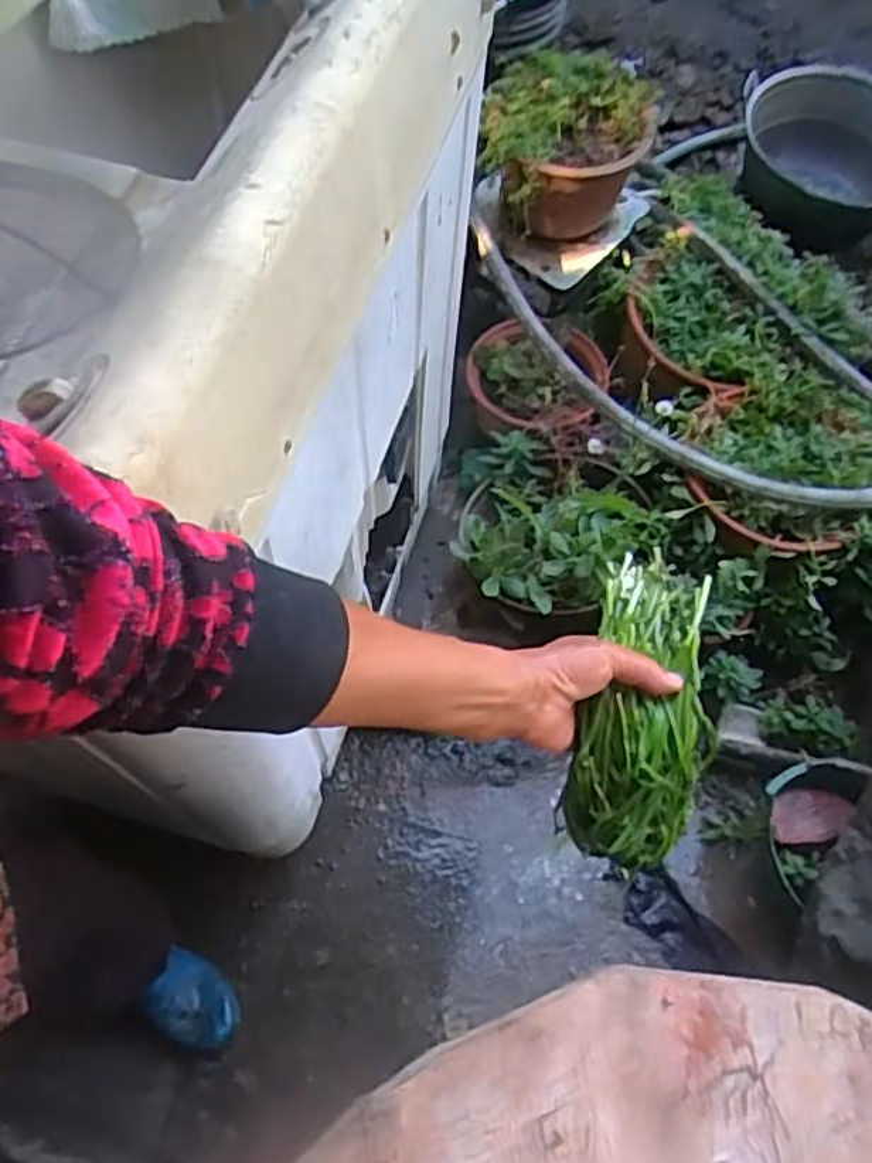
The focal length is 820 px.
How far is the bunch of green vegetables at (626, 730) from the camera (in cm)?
53.2
